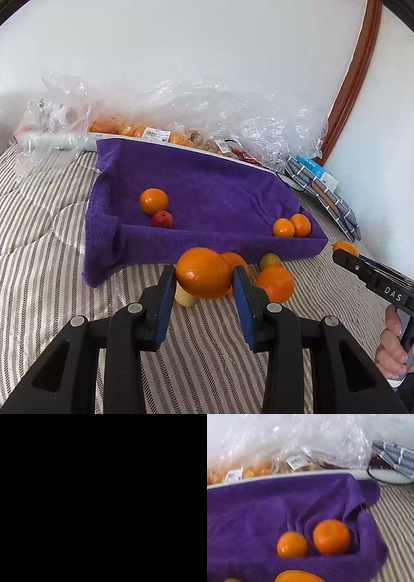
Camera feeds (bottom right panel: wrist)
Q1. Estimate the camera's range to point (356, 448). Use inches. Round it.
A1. 14 in

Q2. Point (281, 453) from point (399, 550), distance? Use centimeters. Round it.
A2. 32 cm

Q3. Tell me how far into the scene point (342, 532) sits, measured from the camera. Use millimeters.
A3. 198 mm

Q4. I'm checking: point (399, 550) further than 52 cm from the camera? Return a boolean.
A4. false

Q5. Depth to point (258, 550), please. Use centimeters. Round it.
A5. 23 cm

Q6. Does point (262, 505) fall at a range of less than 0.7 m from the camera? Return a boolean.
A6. true

